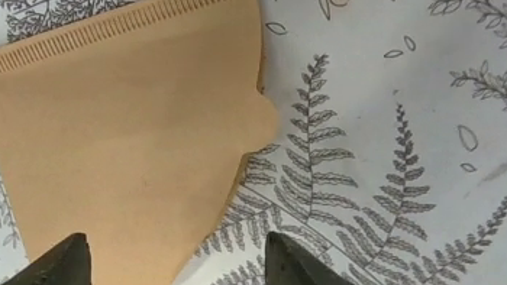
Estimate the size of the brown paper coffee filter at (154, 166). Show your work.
True size ~ 9.3 cm
Opposite edges: (104, 14), (186, 260)
Size in the image = sqrt((186 - 104)**2 + (260 - 14)**2) = 259 px
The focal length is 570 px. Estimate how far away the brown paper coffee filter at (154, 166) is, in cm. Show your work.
Distance from the camera = focal length * true size / size in the image = 570 * 9.3 / 259 = 20.5 cm
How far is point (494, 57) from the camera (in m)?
0.164
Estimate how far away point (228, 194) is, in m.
0.199
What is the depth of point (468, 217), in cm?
17.8
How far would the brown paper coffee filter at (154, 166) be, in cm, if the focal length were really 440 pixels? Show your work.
Distance from the camera = focal length * true size / size in the image = 440 * 9.3 / 259 = 15.8 cm
